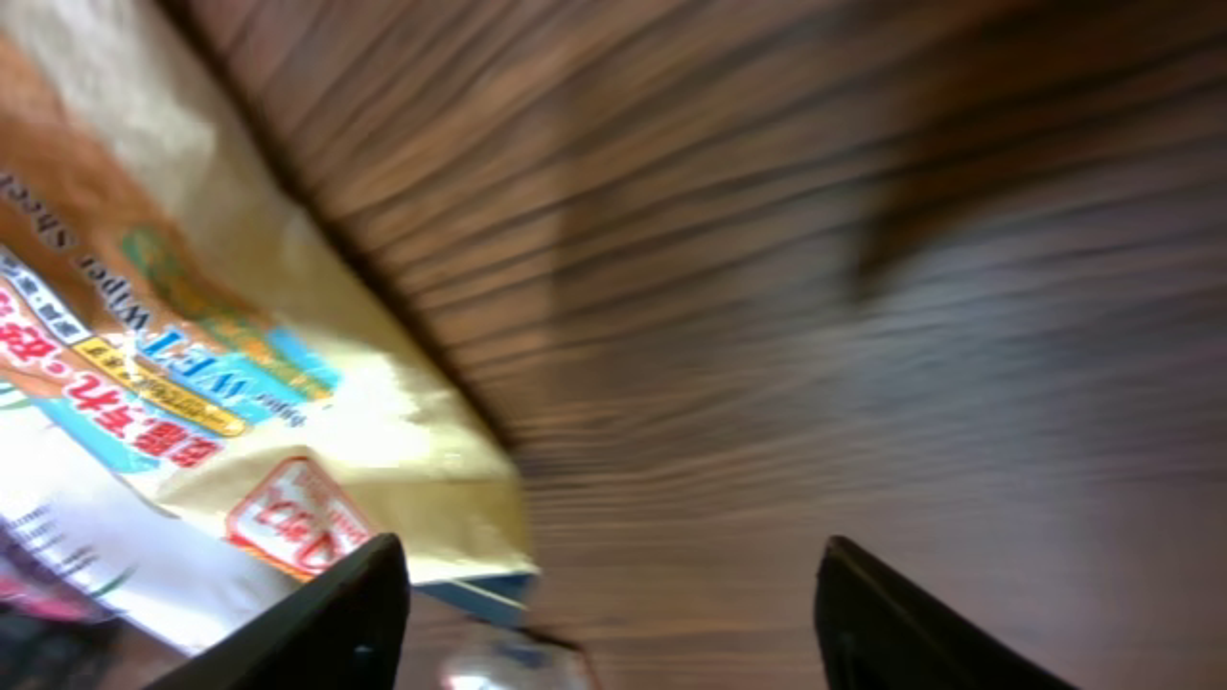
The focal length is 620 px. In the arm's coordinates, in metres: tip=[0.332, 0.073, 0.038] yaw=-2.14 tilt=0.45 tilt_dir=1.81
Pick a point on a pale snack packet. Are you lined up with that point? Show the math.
Pale snack packet: pixel (202, 345)
Spot straight below the gripper: (679, 370)
Gap right in the image ≈ -0.104 m
Gap up in the image ≈ -0.005 m, ignoring height (the point only appears above the landing spot because of the viewpoint)
Image right, in the arm's axes = (cos(yaw), sin(yaw)) = (cos(-2.14), sin(-2.14)) = (-0.539, -0.842)
Image up, in the arm's axes = (-sin(yaw), cos(yaw)) = (0.842, -0.539)
Move = gap right × image right + gap up × image up = -0.104 × (-0.539, -0.842) + (-0.005) × (0.842, -0.539) = (0.052, 0.090) m
Goal = tip + move = (0.332, 0.073) + (0.052, 0.090) = (0.384, 0.163) m
Length of the move = √(0.052² + 0.090²) = 0.104 m
Lined up (within 0.02 m)? 0.104 ≥ 0.02, so no
